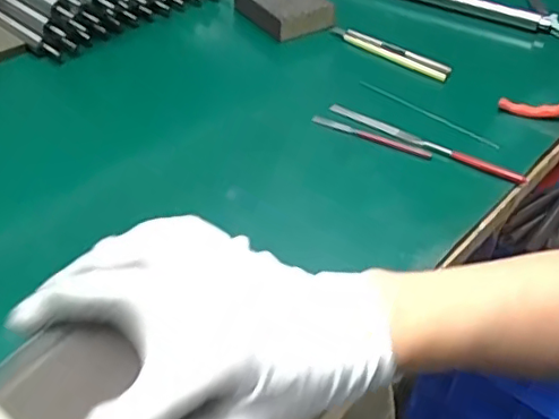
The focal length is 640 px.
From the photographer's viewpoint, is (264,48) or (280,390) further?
(264,48)

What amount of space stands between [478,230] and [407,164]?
0.291 ft

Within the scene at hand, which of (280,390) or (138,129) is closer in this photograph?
(280,390)

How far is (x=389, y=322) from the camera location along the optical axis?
0.991 feet

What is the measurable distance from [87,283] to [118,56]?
1.398 ft

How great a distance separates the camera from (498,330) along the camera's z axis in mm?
320

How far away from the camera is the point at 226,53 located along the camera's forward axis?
704mm

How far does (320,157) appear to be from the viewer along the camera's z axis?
20.88 inches

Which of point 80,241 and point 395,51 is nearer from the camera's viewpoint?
point 80,241

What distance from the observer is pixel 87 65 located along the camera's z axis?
63.7 centimetres

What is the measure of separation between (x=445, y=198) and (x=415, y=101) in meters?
0.130

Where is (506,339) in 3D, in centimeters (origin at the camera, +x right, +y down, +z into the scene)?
(11.5, 6.5, 32.4)

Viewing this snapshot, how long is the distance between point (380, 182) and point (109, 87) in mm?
292

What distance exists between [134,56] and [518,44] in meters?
0.414

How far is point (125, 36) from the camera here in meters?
0.672

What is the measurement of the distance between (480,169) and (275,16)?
0.928 feet

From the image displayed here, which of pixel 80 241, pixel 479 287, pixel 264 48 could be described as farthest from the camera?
pixel 264 48

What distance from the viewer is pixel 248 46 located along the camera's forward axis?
699mm

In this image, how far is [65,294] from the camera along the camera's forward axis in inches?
10.67

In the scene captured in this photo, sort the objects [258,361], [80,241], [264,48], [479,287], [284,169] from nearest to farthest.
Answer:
1. [258,361]
2. [479,287]
3. [80,241]
4. [284,169]
5. [264,48]

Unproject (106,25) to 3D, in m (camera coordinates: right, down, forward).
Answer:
(-0.177, -0.188, 0.655)

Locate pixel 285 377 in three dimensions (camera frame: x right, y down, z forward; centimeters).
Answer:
(0.3, 7.0, 27.1)

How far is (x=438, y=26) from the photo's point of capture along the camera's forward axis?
2.387 ft
